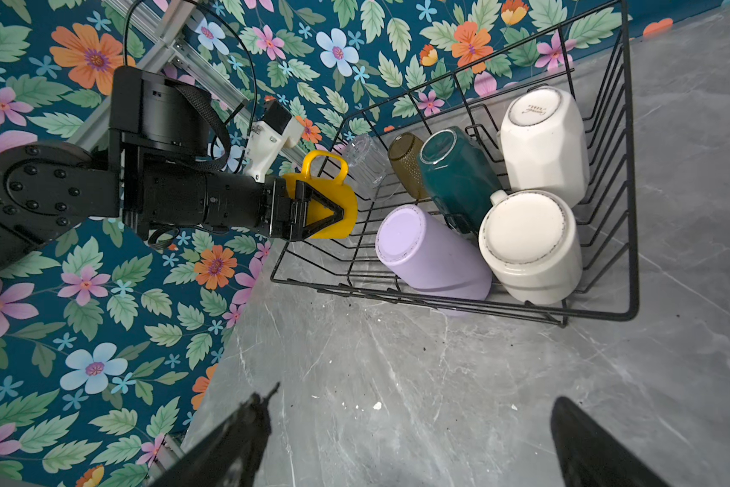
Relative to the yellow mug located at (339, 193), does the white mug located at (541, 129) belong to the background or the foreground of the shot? the foreground
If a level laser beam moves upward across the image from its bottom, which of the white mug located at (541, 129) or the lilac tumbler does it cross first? the lilac tumbler
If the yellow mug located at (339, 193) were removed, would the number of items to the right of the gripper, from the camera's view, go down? no
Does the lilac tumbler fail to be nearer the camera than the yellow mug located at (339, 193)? no
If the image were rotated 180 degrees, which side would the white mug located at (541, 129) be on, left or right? left
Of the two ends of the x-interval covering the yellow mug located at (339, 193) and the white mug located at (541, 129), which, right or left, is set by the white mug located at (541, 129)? right
